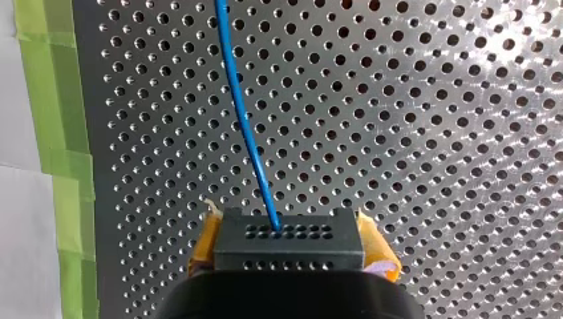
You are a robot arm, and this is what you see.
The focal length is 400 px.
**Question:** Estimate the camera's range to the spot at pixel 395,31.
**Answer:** 300 mm.

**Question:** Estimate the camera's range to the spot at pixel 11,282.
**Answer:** 436 mm.

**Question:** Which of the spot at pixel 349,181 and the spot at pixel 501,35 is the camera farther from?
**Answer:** The spot at pixel 349,181.

